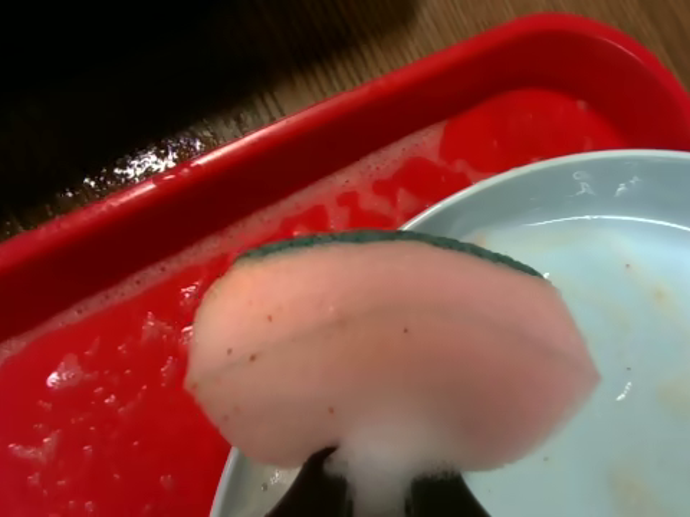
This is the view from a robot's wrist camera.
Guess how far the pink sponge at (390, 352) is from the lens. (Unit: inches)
2.6 inches
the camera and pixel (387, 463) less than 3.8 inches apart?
yes
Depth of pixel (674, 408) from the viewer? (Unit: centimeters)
10.1 centimeters
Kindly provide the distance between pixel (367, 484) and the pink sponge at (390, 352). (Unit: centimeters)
1.9 centimeters
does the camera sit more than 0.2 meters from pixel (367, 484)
no
